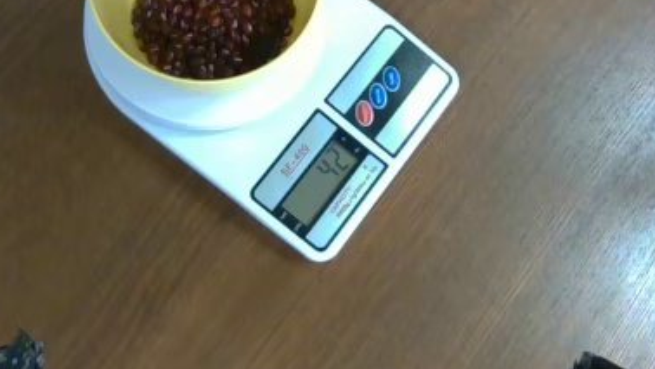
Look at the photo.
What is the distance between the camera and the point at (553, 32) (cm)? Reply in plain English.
The point at (553, 32) sits about 39.6 centimetres away.
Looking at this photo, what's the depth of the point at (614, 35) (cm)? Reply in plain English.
40.0 centimetres, roughly.
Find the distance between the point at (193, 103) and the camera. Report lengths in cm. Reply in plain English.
Roughly 31.2 centimetres from the viewpoint.
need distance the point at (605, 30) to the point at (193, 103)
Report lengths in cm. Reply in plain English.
~29.2 centimetres
